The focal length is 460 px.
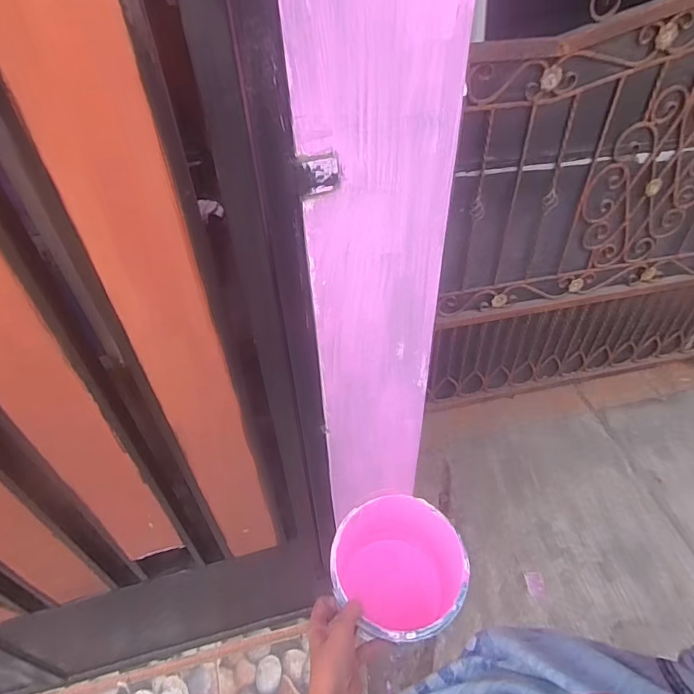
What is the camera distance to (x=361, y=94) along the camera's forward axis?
1.337 ft

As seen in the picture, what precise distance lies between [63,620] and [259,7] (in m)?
1.388

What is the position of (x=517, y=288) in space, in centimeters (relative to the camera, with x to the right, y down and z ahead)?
(62.3, -21.3, 167.7)

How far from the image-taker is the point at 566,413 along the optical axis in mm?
2034

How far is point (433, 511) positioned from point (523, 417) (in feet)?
5.080

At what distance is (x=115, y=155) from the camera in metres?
0.401

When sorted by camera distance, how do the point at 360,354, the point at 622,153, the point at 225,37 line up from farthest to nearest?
the point at 622,153 → the point at 360,354 → the point at 225,37

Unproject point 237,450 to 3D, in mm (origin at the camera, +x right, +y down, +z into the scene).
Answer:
(-173, 163, 727)

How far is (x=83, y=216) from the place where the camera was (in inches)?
16.89

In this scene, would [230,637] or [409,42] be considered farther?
[230,637]

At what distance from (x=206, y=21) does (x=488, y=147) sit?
1099 mm

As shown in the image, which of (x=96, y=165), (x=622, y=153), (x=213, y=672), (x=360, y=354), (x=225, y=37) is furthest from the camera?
(x=622, y=153)

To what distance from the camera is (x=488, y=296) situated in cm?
166.7

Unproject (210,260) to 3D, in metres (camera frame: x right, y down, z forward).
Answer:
(-0.148, -0.093, 0.499)

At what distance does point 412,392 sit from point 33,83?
566 mm

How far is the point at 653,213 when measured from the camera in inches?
63.13

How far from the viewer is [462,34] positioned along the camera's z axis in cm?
39.7

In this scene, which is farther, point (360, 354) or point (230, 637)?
point (230, 637)

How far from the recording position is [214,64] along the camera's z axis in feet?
1.229

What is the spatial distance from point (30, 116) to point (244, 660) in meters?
1.367

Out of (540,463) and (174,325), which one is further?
(540,463)

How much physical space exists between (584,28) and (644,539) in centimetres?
163.2

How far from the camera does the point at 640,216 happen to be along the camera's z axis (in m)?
1.598
